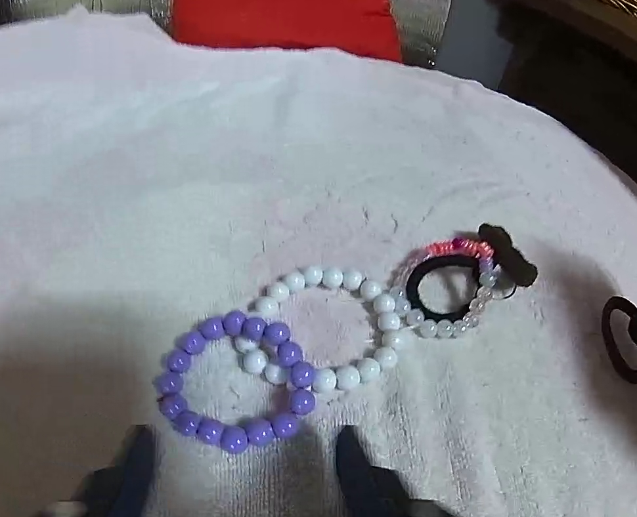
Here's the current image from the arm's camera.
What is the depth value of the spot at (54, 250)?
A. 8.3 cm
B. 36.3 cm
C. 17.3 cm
C
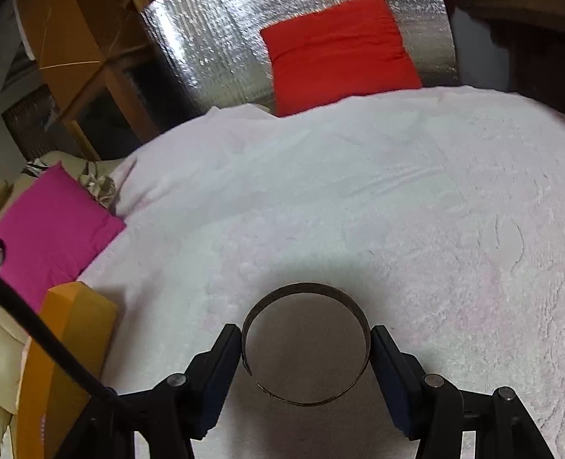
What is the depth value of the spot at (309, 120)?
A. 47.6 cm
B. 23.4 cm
A
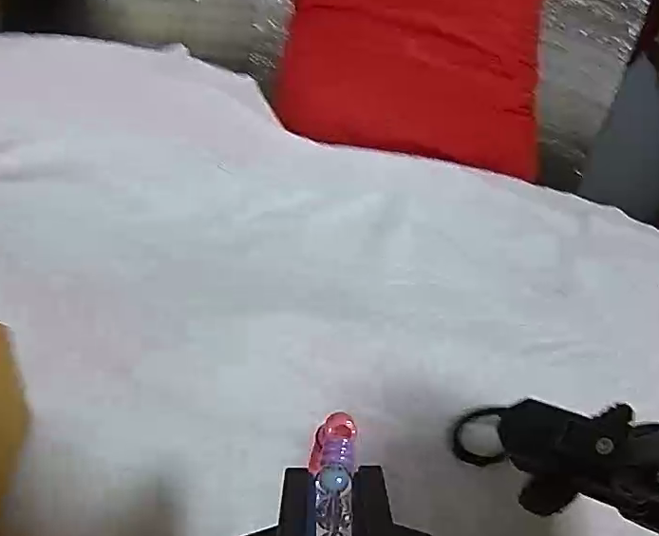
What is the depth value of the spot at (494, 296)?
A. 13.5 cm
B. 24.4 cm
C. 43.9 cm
C
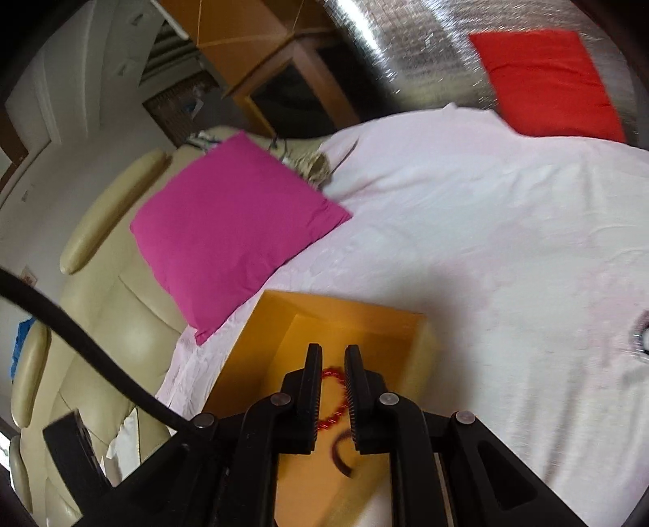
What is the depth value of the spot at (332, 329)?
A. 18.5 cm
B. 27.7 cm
B
